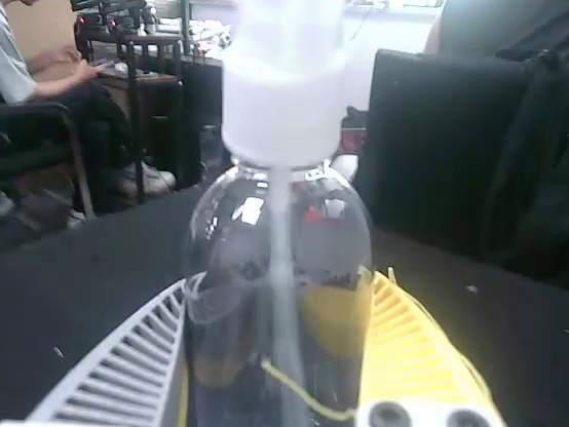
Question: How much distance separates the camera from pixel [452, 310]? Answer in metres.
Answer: Roughly 0.370 m.

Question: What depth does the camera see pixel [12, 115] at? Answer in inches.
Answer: Roughly 68.9 in.

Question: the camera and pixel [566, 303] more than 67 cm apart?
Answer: Nope.

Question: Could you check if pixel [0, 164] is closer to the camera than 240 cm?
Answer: Yep.

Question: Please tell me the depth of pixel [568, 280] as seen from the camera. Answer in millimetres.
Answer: Roughly 552 mm.

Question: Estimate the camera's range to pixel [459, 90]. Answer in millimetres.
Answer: Roughly 585 mm.

